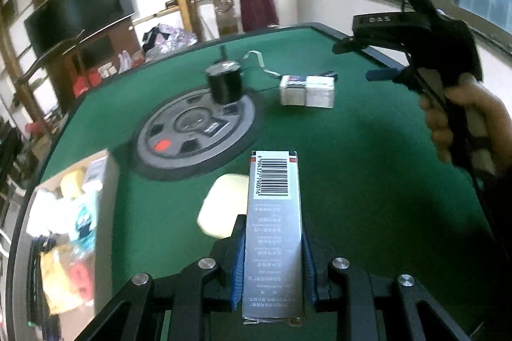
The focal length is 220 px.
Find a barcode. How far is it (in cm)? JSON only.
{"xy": [270, 170], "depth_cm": 12.2}
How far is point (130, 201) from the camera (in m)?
0.229
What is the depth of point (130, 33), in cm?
147.3
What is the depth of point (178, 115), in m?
0.331
